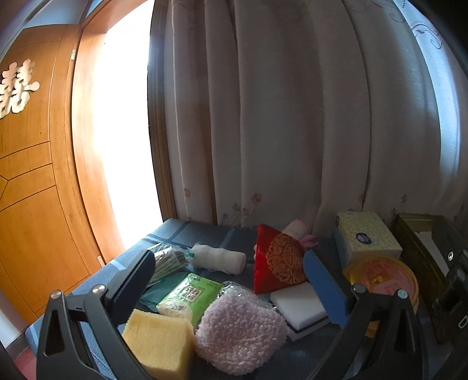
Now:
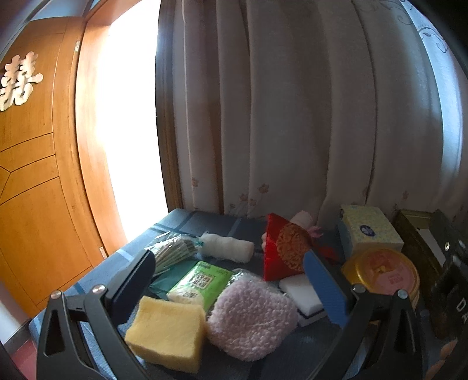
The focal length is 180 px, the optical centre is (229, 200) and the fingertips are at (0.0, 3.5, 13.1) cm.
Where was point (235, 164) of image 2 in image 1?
[226, 173]
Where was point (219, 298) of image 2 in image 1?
[206, 313]
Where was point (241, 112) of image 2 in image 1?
[231, 119]
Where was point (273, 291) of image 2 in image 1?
[261, 305]
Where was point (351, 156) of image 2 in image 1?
[346, 162]
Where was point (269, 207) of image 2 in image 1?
[263, 217]
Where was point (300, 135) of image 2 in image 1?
[293, 141]
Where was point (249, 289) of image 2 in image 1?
[236, 303]
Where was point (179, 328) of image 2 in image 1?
[167, 342]
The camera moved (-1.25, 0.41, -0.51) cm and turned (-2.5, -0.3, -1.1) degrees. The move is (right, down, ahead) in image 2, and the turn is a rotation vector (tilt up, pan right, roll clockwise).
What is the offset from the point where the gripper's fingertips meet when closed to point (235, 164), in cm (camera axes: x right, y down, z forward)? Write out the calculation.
In image 1: (226, 173)
Lens distortion: small
With the camera's turn undone = (226, 173) rotated by (2.5, 0.3, 1.1) degrees = (228, 165)
Disparity in x = 228 − 235 = -7 px, too small to triangulate
Estimated depth ≈ 31.5 cm
Right of the camera ≈ 1.0 cm
Down from the camera ≈ -6.5 cm
From the fingertips = (right, down, depth) − fingertips = (1.0, -6.5, 31.5) − (0.0, 3.5, 13.1) = (1.0, -10.0, 18.4) cm
Between the fingers? no
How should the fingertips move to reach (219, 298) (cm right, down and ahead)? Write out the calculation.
In image 1: (206, 313)
Lens distortion: too large to triangulate
Estimated depth ≈ 14.1 cm
Right of the camera ≈ -0.9 cm
Down from the camera ≈ 8.7 cm
From the fingertips = (right, down, depth) − fingertips = (-0.9, 8.7, 14.1) − (0.0, 3.5, 13.1) = (-0.9, 5.2, 1.0) cm
Between the fingers? no
